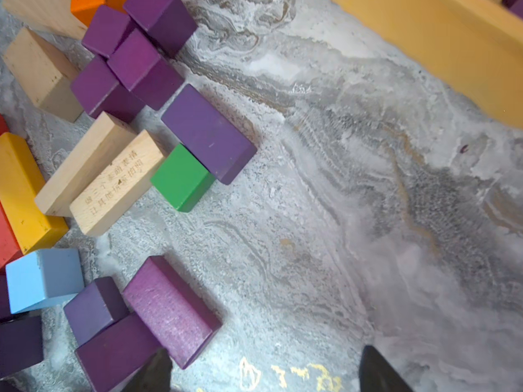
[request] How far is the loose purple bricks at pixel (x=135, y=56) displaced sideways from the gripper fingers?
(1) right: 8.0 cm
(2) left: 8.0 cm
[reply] (2) left: 8.0 cm
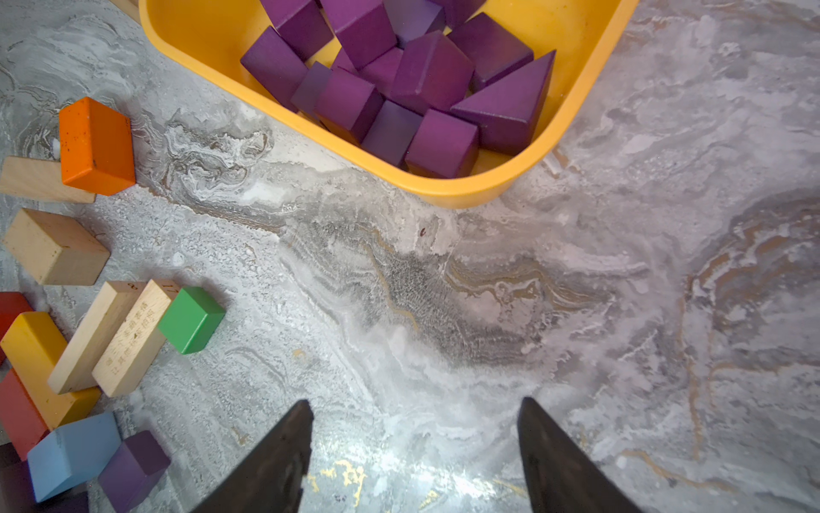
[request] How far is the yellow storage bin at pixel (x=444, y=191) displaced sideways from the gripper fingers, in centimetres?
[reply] right: 1.2 cm
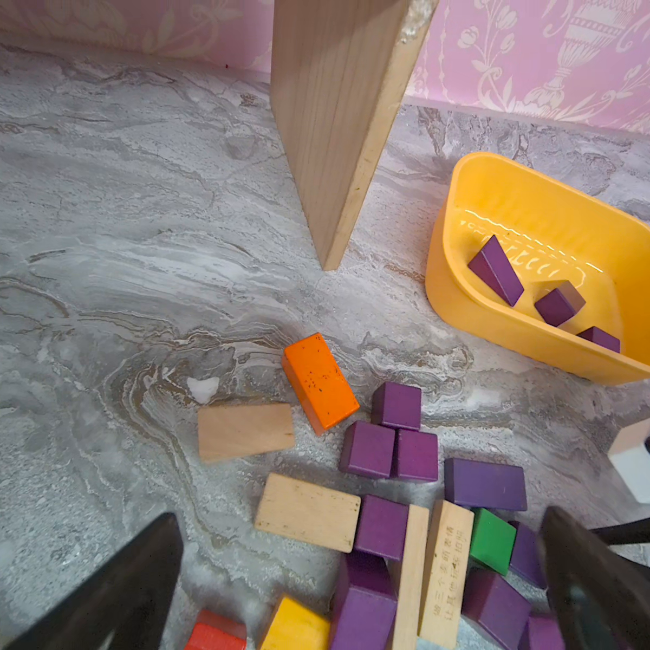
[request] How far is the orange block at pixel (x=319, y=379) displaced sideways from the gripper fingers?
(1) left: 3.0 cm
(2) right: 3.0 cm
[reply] (1) left: 3.0 cm
